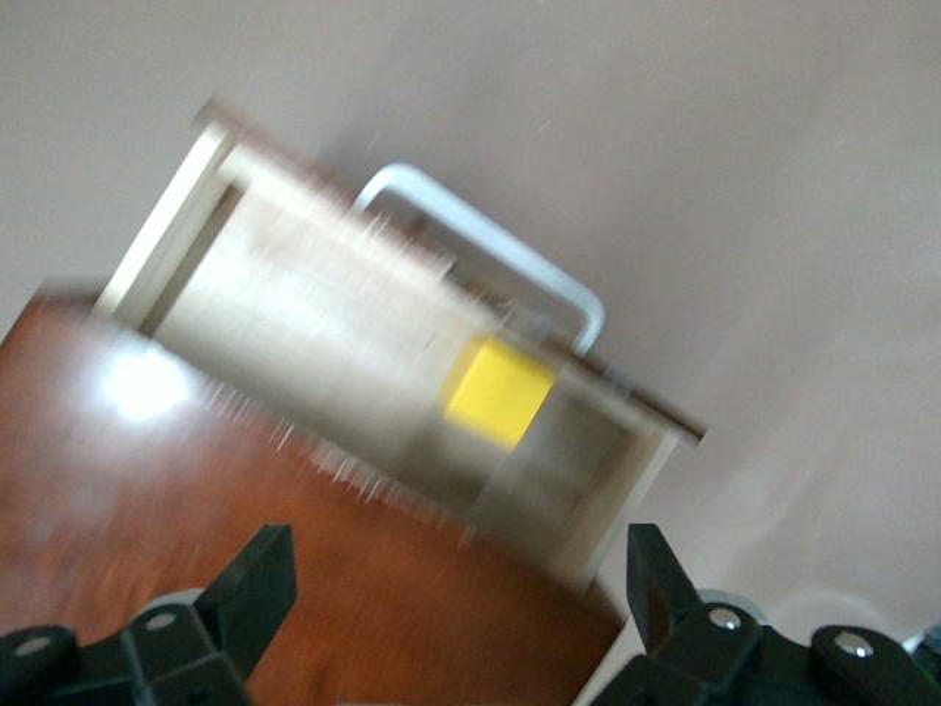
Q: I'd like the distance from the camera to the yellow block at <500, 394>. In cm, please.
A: The camera is 34.7 cm from the yellow block at <500, 394>.
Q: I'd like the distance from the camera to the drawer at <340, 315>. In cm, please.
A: The camera is 36.4 cm from the drawer at <340, 315>.
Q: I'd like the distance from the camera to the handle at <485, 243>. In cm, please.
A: The camera is 48.4 cm from the handle at <485, 243>.
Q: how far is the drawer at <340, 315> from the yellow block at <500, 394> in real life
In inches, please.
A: I'd say 4.5 in.
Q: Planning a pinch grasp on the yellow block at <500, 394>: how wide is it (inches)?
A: roughly 2.3 in
